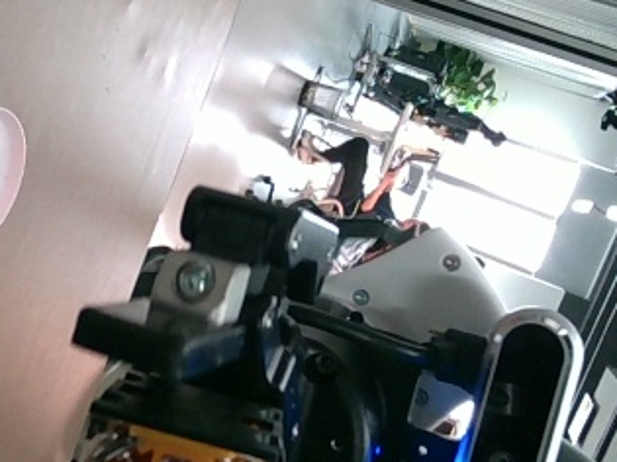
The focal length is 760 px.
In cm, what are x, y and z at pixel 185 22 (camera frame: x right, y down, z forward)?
(-20.6, -34.7, 124.2)

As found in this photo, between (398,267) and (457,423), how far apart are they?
0.08m

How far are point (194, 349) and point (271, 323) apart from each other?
0.107 feet

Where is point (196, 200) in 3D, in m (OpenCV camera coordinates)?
(-0.025, -0.007, 0.169)

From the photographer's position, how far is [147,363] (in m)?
0.14

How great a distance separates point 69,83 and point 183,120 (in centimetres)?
45.5

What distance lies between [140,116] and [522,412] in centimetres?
108.8

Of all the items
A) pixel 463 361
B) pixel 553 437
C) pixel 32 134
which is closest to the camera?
pixel 553 437

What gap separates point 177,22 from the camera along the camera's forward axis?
1.22 metres

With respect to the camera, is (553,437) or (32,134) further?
(32,134)

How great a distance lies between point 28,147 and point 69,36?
0.15 m

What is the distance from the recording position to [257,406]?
0.528ft

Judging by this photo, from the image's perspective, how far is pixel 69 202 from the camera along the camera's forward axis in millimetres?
1093

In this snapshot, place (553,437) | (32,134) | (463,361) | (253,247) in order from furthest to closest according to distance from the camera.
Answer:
(32,134) > (463,361) > (553,437) > (253,247)

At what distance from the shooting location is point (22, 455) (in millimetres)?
1287

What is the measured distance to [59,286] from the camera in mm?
1166

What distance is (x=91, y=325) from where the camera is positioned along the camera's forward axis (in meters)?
0.15

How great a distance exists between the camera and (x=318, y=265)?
8.52 inches

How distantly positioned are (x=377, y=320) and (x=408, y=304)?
1.5cm

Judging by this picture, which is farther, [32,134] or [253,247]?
[32,134]

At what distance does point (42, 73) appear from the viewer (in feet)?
2.91

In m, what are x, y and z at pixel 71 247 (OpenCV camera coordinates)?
(-0.370, 0.026, 1.152)

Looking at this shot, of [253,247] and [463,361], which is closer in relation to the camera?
[253,247]
